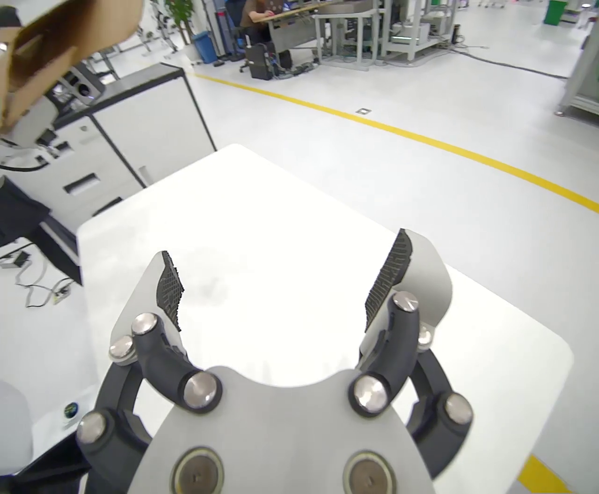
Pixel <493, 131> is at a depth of 1667 millimetres.
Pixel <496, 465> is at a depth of 226 millimetres.
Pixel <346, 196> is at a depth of 1536 millimetres.
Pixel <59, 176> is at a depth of 783 millimetres.
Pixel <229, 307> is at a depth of 424 millimetres.
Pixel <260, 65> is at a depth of 3367 millimetres.
